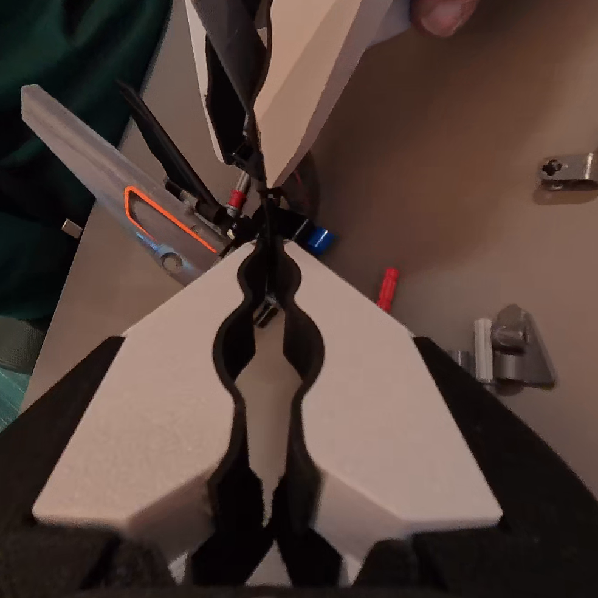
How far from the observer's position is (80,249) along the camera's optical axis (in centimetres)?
32.6

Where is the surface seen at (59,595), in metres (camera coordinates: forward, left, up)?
(0.054, 0.028, -0.033)

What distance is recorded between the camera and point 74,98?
0.297 meters

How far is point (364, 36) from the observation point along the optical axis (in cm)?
11.7

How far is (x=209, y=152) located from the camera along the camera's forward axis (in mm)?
263

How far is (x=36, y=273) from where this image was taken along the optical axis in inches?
12.74

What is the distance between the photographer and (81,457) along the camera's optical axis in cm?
6.9

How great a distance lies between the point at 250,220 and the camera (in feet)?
0.572

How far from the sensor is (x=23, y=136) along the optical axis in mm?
287

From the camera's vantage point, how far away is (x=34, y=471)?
0.220 ft
